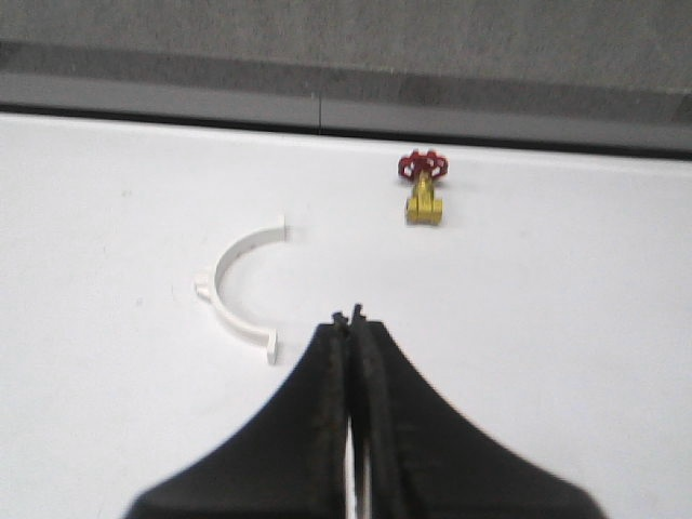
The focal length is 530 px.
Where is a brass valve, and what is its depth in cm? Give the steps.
Position in the image: (418, 168)
Edges: (423, 155), (423, 222)
Apparent size = 222 - 155 = 67 px
True size ≈ 7.1 cm
Distance from the camera = focal length * true size / apparent size = 530 * 7.1 / 67 = 56.2 cm
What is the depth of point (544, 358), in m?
0.43
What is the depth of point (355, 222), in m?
0.53
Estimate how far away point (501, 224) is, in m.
0.53
